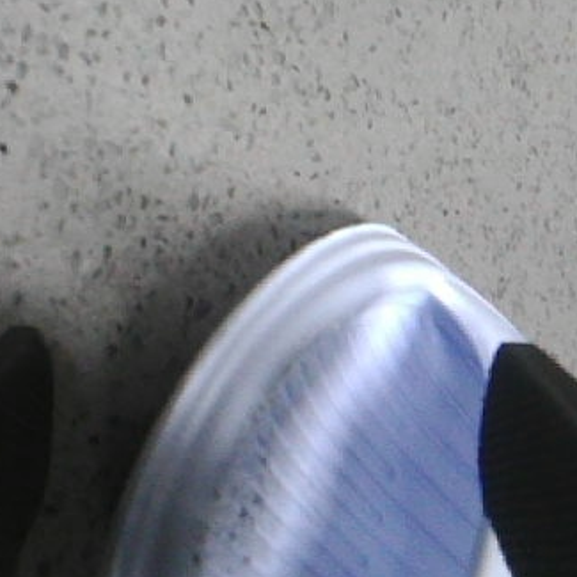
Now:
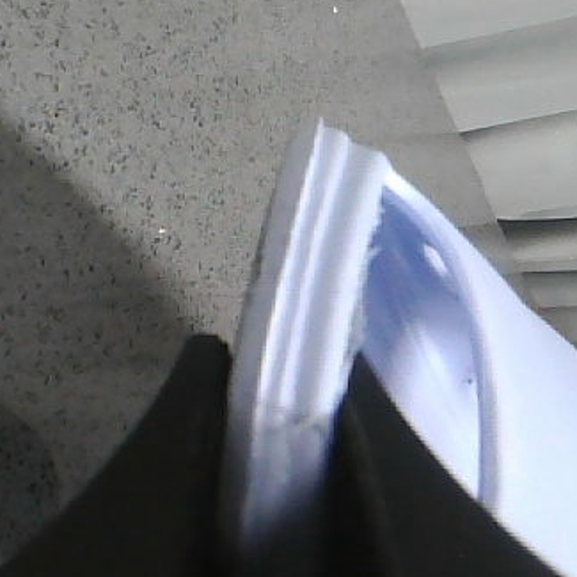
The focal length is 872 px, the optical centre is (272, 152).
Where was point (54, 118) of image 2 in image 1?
hidden
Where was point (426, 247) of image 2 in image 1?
moved
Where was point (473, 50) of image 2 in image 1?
out of view
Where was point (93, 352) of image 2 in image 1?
out of view
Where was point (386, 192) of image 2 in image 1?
moved
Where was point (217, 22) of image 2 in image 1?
out of view
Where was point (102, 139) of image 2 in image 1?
hidden
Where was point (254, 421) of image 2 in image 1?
moved
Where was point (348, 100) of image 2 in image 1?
out of view
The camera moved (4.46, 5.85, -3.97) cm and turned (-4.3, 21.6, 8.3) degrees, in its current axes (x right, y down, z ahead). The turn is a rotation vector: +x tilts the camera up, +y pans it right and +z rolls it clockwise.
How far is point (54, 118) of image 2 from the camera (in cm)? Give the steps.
In image 1: hidden, so can't triangulate
Estimated depth ~ 26.5 cm
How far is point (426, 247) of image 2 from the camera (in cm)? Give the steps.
In image 1: it moved, so can't triangulate
Estimated depth ~ 14.3 cm
